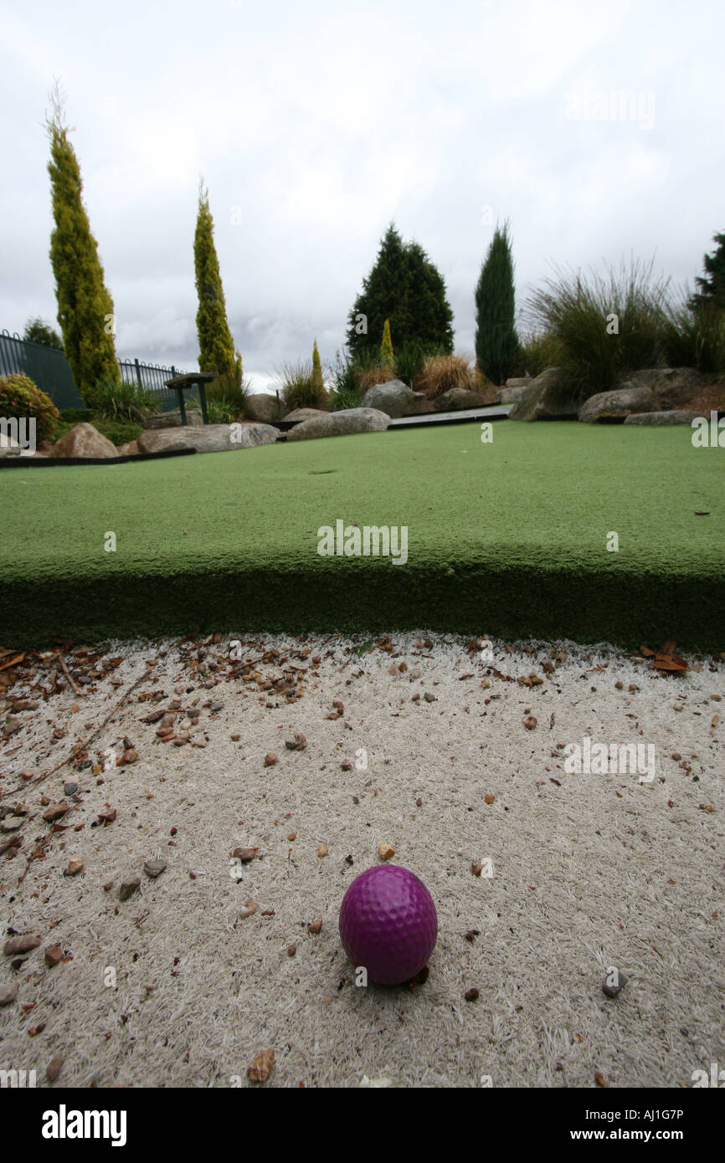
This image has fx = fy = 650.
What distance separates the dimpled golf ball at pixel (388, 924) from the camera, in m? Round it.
0.23 metres
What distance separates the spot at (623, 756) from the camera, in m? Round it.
0.27 metres
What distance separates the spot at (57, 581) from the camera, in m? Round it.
0.31 metres
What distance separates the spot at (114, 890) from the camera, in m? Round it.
0.25 metres
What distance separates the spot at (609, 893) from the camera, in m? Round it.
0.24 metres
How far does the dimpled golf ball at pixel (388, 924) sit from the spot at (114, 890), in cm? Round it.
11 centimetres
